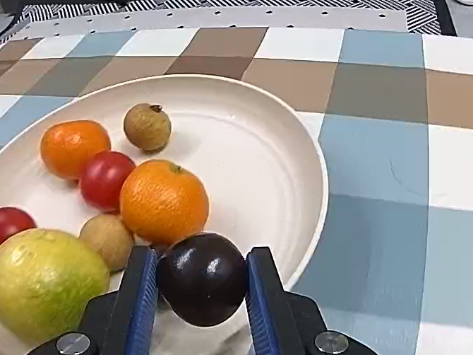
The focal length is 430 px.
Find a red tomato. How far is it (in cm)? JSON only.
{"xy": [106, 172], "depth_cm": 21.9}
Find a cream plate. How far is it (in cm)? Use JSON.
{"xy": [262, 169], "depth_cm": 23.3}
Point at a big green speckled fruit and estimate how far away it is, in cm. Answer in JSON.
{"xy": [43, 274], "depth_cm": 15.6}
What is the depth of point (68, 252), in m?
0.164
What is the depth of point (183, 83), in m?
0.283
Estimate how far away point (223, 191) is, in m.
0.229
